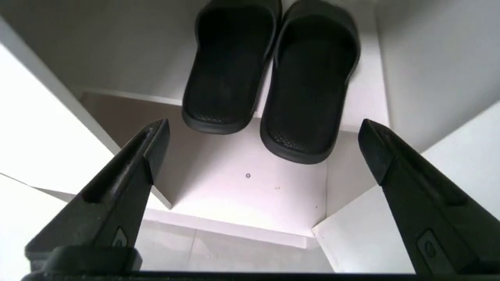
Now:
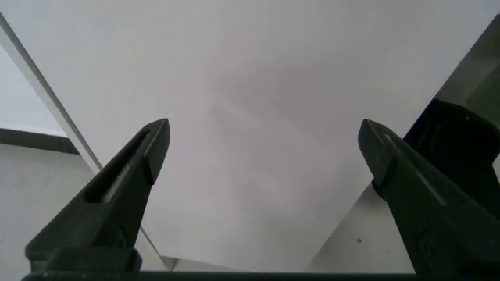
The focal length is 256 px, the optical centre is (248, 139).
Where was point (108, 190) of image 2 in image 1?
on the gripper
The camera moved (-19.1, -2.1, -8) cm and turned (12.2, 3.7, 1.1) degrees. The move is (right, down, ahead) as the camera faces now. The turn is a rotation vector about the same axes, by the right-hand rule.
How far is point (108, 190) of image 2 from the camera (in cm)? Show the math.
Same point in image 1: it moves with the camera, so can't triangulate
Estimated depth ≈ 8.0 cm
